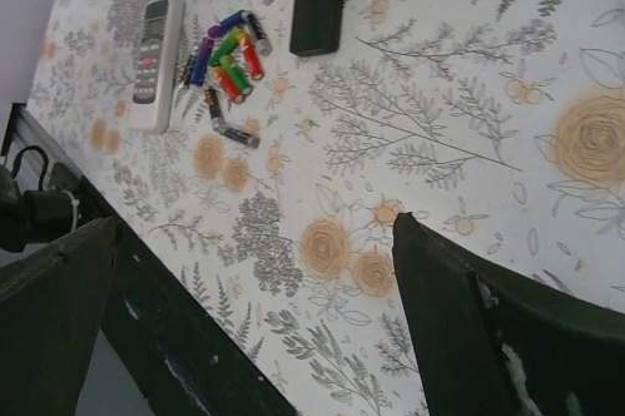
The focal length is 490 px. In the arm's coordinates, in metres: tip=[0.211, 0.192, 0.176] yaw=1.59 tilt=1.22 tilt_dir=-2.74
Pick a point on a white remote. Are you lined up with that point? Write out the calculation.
White remote: pixel (155, 55)
Spot straight below the gripper: (476, 239)
Error right in the image ~ -0.283 m
Error up in the image ~ 0.182 m
Image right, in the arm's axes = (cos(yaw), sin(yaw)) = (cos(1.59), sin(1.59)) = (-0.019, 1.000)
Image up, in the arm's axes = (-sin(yaw), cos(yaw)) = (-1.000, -0.019)
Move = error right * image right + error up * image up = -0.283 * (-0.019, 1.000) + 0.182 * (-1.000, -0.019) = (-0.177, -0.286) m
Goal = tip + move = (0.211, 0.192) + (-0.177, -0.286) = (0.034, -0.094) m
Distance to move = sqrt((-0.177)**2 + (-0.286)**2) = 0.336 m
Lined up (within 0.02 m)? 0.336 >= 0.02, so no
